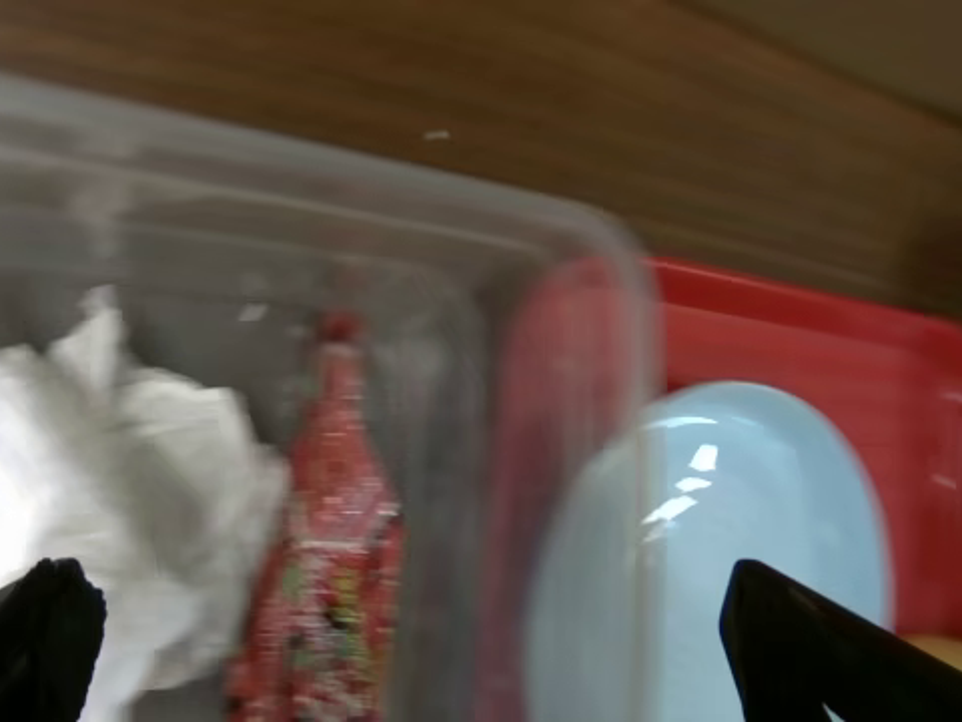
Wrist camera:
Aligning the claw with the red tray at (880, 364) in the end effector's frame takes 22.7 centimetres to the right and 6.6 centimetres down.
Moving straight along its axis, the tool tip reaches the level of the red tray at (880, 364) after 21.1 centimetres.
